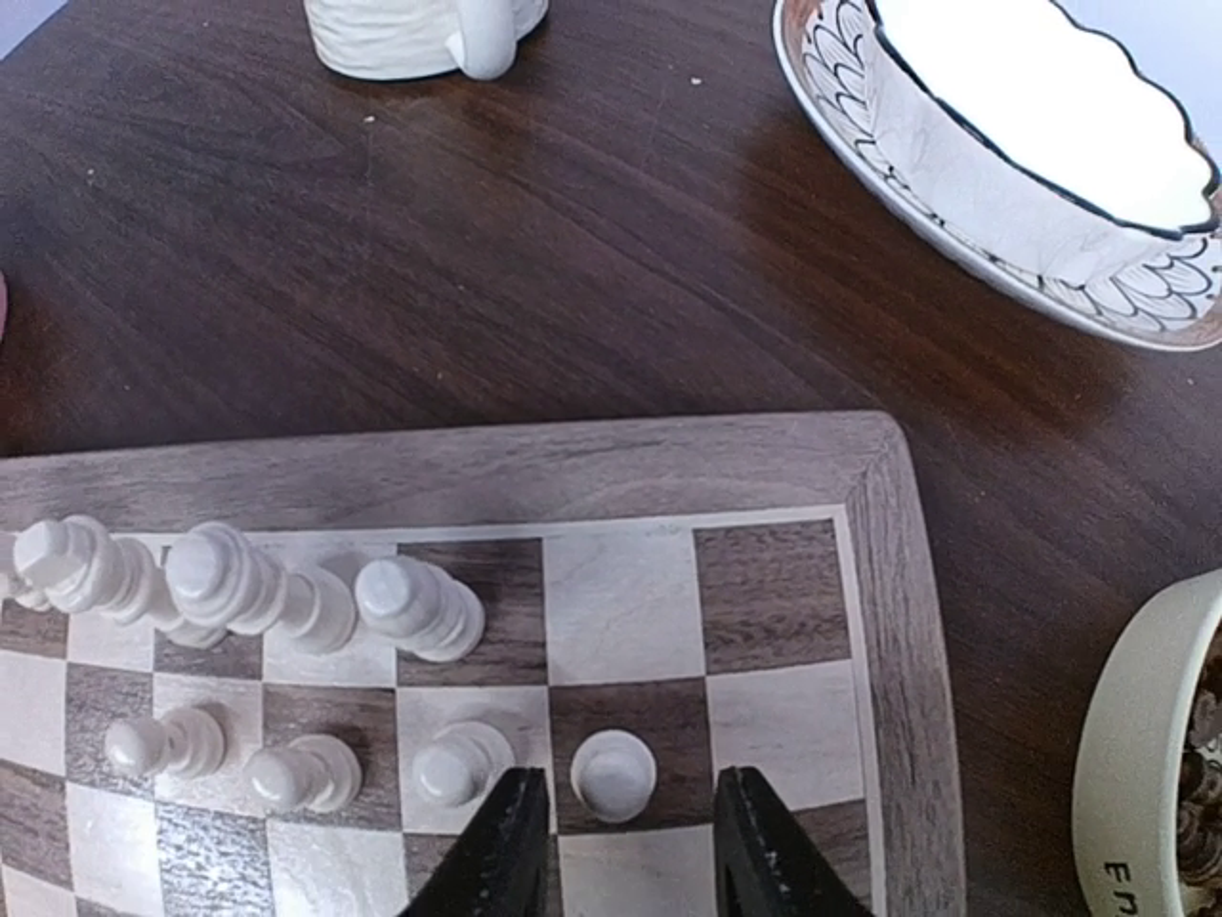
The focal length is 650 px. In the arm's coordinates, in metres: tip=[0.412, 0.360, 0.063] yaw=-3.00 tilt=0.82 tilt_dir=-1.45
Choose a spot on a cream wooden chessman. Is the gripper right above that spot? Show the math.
Cream wooden chessman: at (226, 583)
Going straight down, the gripper lands at: (629, 790)
Offset right in the picture ≈ -0.058 m
Offset up in the picture ≈ 0.028 m
Picture right, in the arm's axes = (cos(yaw), sin(yaw)) = (cos(-3.00), sin(-3.00)) = (-0.990, -0.141)
Picture up, in the arm's axes = (-sin(yaw), cos(yaw)) = (0.141, -0.990)
Move = offset right · picture right + offset up · picture up = -0.058 · (-0.990, -0.141) + 0.028 · (0.141, -0.990) = (0.061, -0.020) m
Goal = tip + move = (0.412, 0.360) + (0.061, -0.020) = (0.473, 0.340) m
Length of the move = √(0.061² + (-0.020)²) = 0.064 m
Lined up (within 0.02 m)? 0.064 ≥ 0.02, so no
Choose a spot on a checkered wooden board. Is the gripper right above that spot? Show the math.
Checkered wooden board: at (707, 631)
Going straight down, the gripper lands at: (629, 790)
Offset right in the picture ≈ 0.016 m
Offset up in the picture ≈ 0.030 m
Picture right, in the arm's axes = (cos(yaw), sin(yaw)) = (cos(-3.00), sin(-3.00)) = (-0.990, -0.141)
Picture up, in the arm's axes = (-sin(yaw), cos(yaw)) = (0.141, -0.990)
Move = offset right · picture right + offset up · picture up = 0.016 · (-0.990, -0.141) + 0.030 · (0.141, -0.990) = (-0.012, -0.032) m
Goal = tip + move = (0.412, 0.360) + (-0.012, -0.032) = (0.400, 0.328) m
Length of the move = √((-0.012)² + (-0.032)²) = 0.034 m
Lined up (within 0.02 m)? 0.034 ≥ 0.02, so no
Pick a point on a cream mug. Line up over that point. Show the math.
Cream mug: at (371, 39)
Going straight down, the gripper lands at: (629, 790)
Offset right in the picture ≈ -0.090 m
Offset up in the picture ≈ 0.230 m
Picture right, in the arm's axes = (cos(yaw), sin(yaw)) = (cos(-3.00), sin(-3.00)) = (-0.990, -0.141)
Picture up, in the arm's axes = (-sin(yaw), cos(yaw)) = (0.141, -0.990)
Move = offset right · picture right + offset up · picture up = -0.090 · (-0.990, -0.141) + 0.230 · (0.141, -0.990) = (0.122, -0.215) m
Goal = tip + move = (0.412, 0.360) + (0.122, -0.215) = (0.534, 0.145) m
Length of the move = √(0.122² + (-0.215)²) = 0.247 m
Lined up before moving (within 0.02 m)? 0.247 ≥ 0.02, so no
